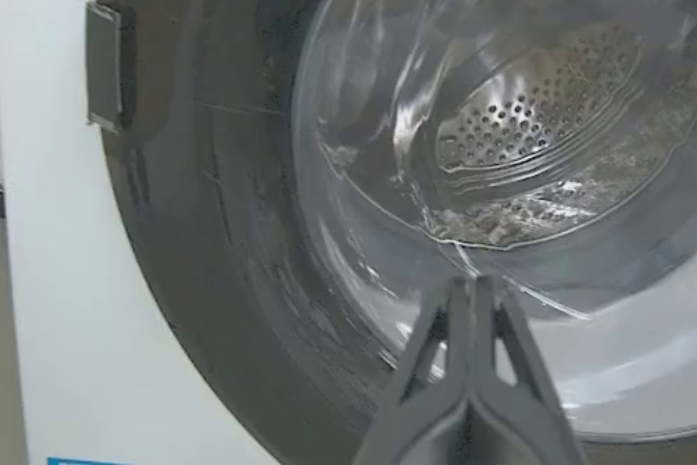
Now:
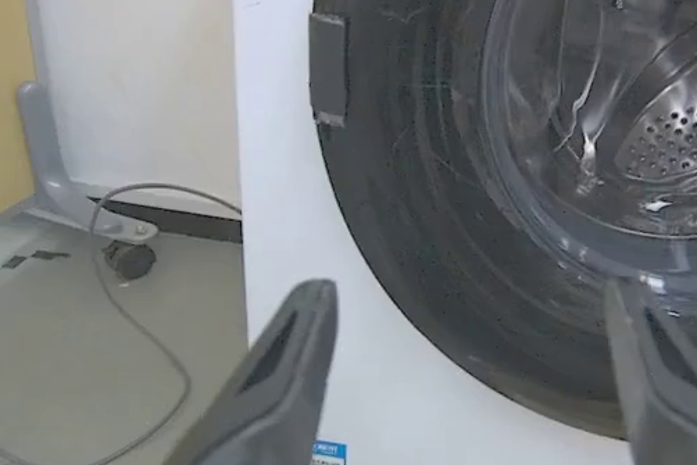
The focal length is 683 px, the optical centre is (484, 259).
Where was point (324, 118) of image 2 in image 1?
[100, 123]
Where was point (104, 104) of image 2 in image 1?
out of view
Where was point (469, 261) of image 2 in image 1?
[277, 281]
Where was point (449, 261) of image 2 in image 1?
[254, 281]
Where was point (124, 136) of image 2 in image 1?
out of view
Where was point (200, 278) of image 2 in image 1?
out of view
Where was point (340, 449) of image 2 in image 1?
out of view
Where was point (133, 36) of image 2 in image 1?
out of view
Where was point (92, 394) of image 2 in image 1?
out of view
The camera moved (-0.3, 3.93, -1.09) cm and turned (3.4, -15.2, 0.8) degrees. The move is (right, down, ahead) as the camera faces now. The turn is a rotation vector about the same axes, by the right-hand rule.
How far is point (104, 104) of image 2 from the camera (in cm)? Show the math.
Match in image 1: out of view, so can't triangulate
Depth by eye ≈ 103.0 cm
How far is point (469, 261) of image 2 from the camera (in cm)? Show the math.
Match in image 1: (277, 281)
Lens distortion: small
Corrected for the turn = (277, 281) rotated by (-3.4, 15.2, -0.8) degrees = (464, 322)
Disparity in y = 322 - 261 = 61 px
Pixels from centre = 322 - 259 = 63 px
Depth = (focal length * move down - pixels from centre * move ahead) / disparity = (683 * 3.93 - 63 * (-1.09)) / 61 = (2684.19 - (-68.67)) / 61 = 2752.86 / 61 = 45.1 cm
